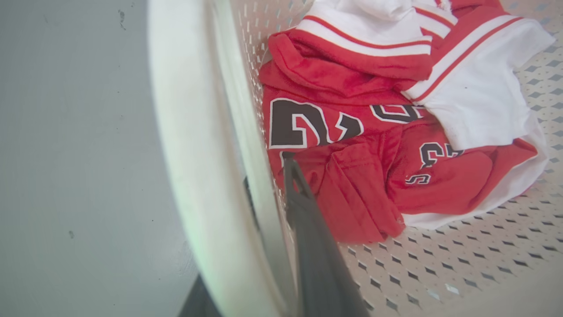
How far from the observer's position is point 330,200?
0.561 feet

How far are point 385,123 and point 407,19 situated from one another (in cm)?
7.9

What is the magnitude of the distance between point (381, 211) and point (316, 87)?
109mm

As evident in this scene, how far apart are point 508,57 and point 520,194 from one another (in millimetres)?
121

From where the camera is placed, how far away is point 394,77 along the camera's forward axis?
17.4 centimetres

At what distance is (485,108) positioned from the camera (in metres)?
0.171

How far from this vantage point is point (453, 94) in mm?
169

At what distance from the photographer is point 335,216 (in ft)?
0.547

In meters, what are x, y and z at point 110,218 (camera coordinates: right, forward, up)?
(-0.157, 0.194, -0.063)

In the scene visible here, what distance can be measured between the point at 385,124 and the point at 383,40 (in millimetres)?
66

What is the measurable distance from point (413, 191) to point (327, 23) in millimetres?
151

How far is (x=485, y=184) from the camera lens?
181 mm

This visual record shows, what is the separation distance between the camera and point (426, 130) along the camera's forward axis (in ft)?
0.590

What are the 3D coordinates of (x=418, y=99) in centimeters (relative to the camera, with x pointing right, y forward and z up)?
(10.9, 17.2, 4.1)

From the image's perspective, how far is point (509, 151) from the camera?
0.606 feet

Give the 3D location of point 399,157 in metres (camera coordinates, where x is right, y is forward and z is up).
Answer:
(0.100, 0.184, -0.006)

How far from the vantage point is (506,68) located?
18.0 centimetres
